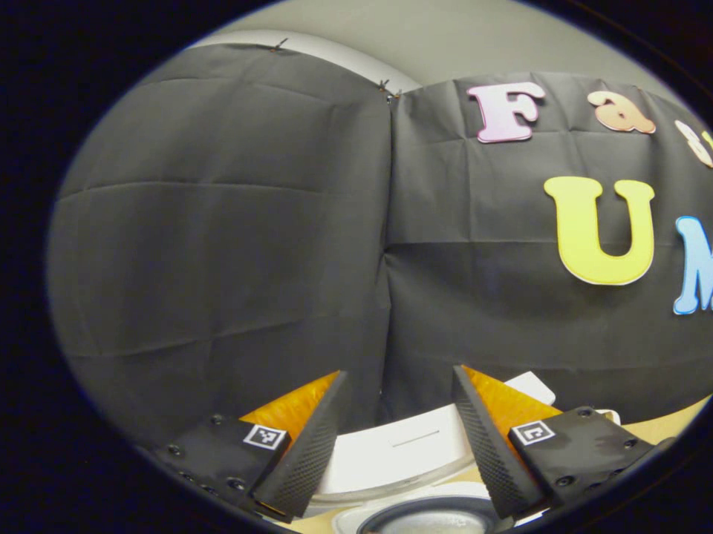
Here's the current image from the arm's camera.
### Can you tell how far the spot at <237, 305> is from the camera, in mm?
About 520 mm

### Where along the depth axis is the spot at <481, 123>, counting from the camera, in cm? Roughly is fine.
About 59 cm

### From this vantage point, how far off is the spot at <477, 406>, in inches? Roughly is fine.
About 3 in

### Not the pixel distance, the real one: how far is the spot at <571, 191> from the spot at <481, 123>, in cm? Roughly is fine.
About 42 cm

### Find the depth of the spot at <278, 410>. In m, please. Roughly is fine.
About 0.10 m

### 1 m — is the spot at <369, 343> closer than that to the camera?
Yes

